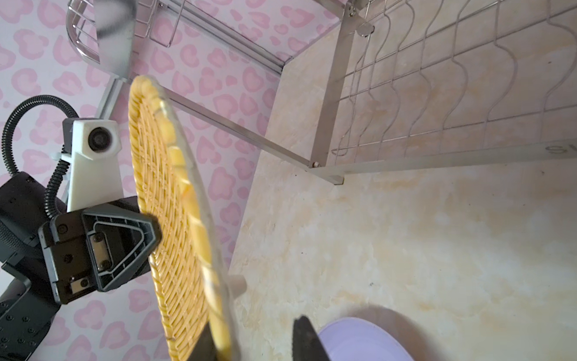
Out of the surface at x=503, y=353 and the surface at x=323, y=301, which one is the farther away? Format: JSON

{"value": "surface at x=323, y=301"}

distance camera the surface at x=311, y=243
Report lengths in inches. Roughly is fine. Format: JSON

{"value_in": 19}

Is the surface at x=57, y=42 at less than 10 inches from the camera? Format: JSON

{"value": false}

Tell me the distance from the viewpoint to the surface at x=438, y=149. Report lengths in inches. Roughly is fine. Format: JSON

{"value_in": 14}

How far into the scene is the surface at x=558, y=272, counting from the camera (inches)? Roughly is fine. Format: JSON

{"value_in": 10}

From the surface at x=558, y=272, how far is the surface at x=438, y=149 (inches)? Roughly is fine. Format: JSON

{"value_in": 6}

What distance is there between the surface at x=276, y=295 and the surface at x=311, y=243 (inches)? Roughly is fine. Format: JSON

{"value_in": 5}

